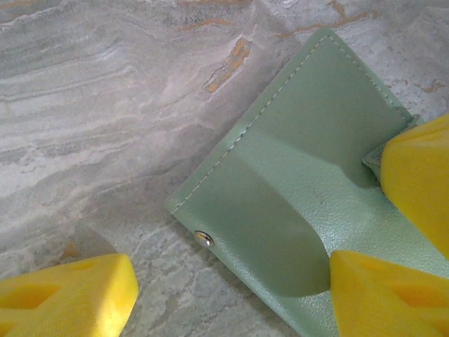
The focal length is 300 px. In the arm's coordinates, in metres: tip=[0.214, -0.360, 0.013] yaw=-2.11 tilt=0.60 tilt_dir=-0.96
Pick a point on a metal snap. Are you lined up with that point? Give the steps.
Metal snap: pixel (203, 238)
Where the gripper would land if lowered straight down: (224, 266)
Error right in the image ≈ -0.007 m
Error up in the image ≈ 0.010 m
Image right, in the arm's axes = (cos(yaw), sin(yaw)) = (cos(-2.11), sin(-2.11)) = (-0.513, -0.858)
Image up, in the arm's axes = (-sin(yaw), cos(yaw)) = (0.858, -0.513)
Move = error right × image right + error up × image up = -0.007 × (-0.513, -0.858) + 0.010 × (0.858, -0.513) = (0.012, 0.001) m
Target = tip + move = (0.214, -0.360) + (0.012, 0.001) = (0.226, -0.359) m
Length of the move = √(0.012² + 0.001²) = 0.012 m
Lined up (within 0.02 m)? 0.012 < 0.02, so yes
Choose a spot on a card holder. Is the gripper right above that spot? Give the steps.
Card holder: pixel (293, 199)
Where the gripper would land if lowered straight down: (224, 266)
Error right in the image ≈ 0.021 m
Error up in the image ≈ 0.021 m
Image right, in the arm's axes = (cos(yaw), sin(yaw)) = (cos(-2.11), sin(-2.11)) = (-0.513, -0.858)
Image up, in the arm's axes = (-sin(yaw), cos(yaw)) = (0.858, -0.513)
Move = error right × image right + error up × image up = 0.021 × (-0.513, -0.858) + 0.021 × (0.858, -0.513) = (0.007, -0.029) m
Target = tip + move = (0.214, -0.360) + (0.007, -0.029) = (0.221, -0.389) m
Length of the move = √(0.007² + (-0.029)²) = 0.030 m
Lined up (within 0.02 m)? 0.030 ≥ 0.02, so no
